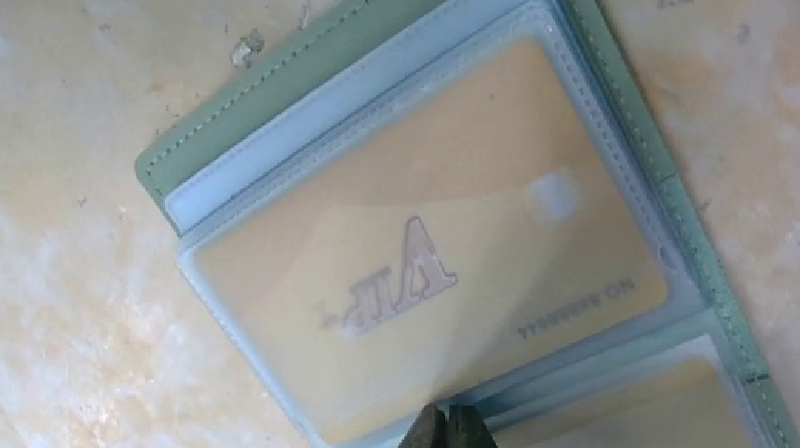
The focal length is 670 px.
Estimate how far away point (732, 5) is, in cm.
11.4
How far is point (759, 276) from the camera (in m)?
0.129
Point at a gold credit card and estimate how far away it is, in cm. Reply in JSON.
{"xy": [447, 254], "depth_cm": 13.4}
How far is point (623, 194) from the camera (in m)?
0.125
